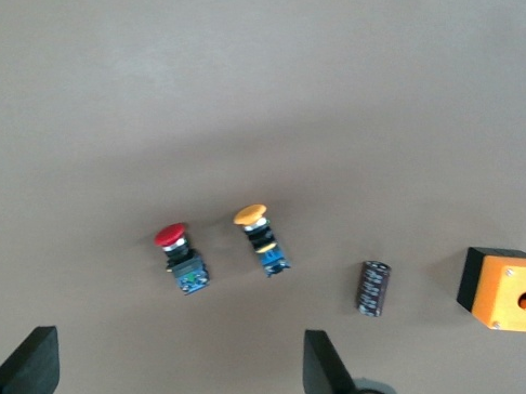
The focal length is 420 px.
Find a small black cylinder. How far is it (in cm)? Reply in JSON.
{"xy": [376, 287], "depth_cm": 49.5}
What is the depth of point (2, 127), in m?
0.471
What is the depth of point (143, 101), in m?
0.468
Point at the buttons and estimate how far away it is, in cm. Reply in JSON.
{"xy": [191, 273], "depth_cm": 48.6}
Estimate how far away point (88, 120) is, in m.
0.471
